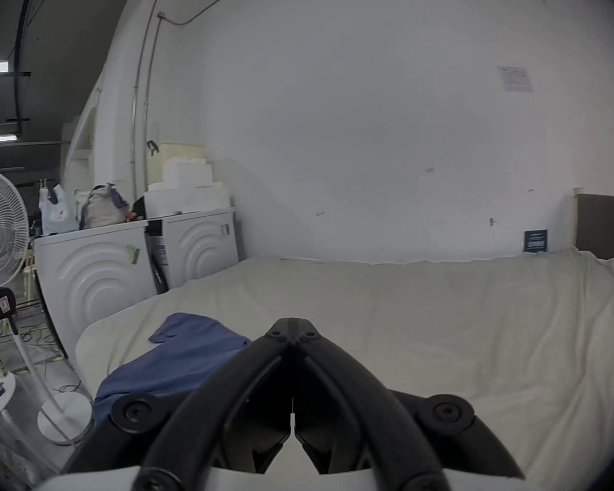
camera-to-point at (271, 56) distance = 3.9ft
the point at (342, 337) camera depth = 1.8ft
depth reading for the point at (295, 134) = 4.2ft
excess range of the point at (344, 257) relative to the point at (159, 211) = 1.1ft
